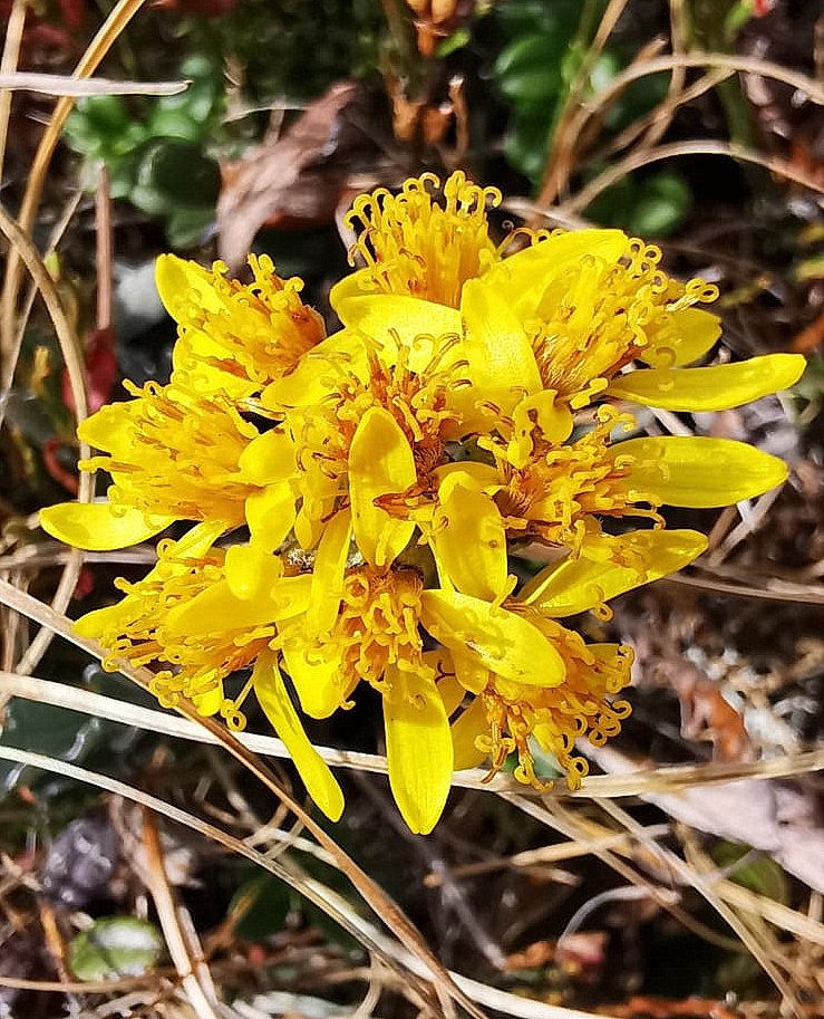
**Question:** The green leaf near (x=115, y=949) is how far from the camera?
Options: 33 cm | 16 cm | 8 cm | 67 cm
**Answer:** 16 cm

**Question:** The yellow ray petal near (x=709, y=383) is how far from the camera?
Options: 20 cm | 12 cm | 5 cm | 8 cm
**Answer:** 12 cm

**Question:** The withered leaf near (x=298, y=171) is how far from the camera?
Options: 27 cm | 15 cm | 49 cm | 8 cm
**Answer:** 15 cm

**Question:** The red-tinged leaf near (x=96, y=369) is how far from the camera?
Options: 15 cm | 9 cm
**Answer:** 15 cm

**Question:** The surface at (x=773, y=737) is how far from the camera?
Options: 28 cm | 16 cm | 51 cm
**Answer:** 16 cm

